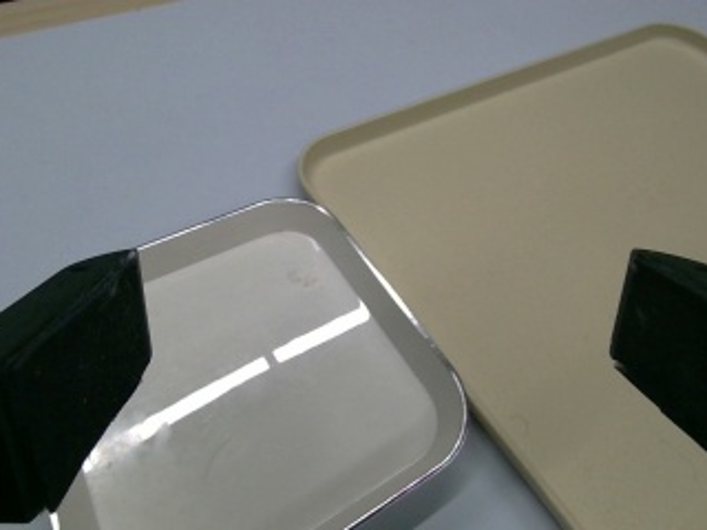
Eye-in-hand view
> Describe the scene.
Two empty trays with rounded corners sit side by side on a pale bluish-grey surface. One is shiny metal with bright reflections, and the other is matte beige. Dark gripper fingers show at the left and right edges.
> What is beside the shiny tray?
A beige tray is right next to the shiny tray.
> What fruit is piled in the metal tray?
There is no fruit in the metal tray; it is empty.
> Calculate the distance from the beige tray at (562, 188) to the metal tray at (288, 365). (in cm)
roughly 19.5 centimeters
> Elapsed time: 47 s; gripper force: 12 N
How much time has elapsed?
47 seconds have elapsed.
